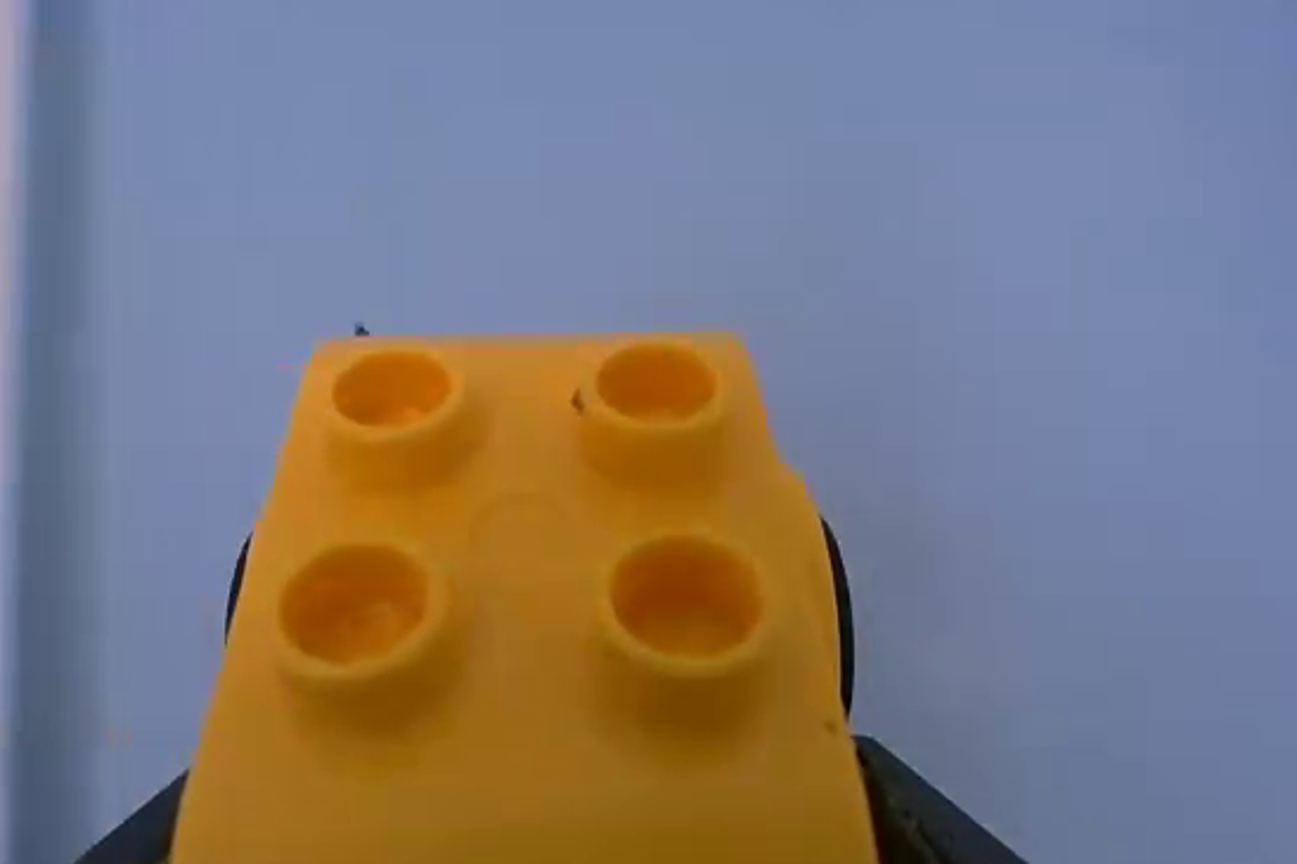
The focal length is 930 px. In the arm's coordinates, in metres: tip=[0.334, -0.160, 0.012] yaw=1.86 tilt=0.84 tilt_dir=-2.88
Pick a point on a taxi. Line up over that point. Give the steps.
Taxi: at (517, 751)
Going straight down, the gripper lands at: (549, 796)
Error right in the picture ~ -0.003 m
Error up in the picture ~ 0.002 m
Picture right, in the arm's axes = (cos(yaw), sin(yaw)) = (cos(1.86), sin(1.86)) = (-0.285, 0.958)
Picture up, in the arm's axes = (-sin(yaw), cos(yaw)) = (-0.958, -0.285)
Move = error right * picture right + error up * picture up = -0.003 * (-0.285, 0.958) + 0.002 * (-0.958, -0.285) = (-0.001, -0.003) m
Goal = tip + move = (0.334, -0.160) + (-0.001, -0.003) = (0.333, -0.163) m
Distance to move = sqrt((-0.001)**2 + (-0.003)**2) = 0.003 m
Lined up before the move (within 0.02 m)? 0.003 < 0.02, so yes
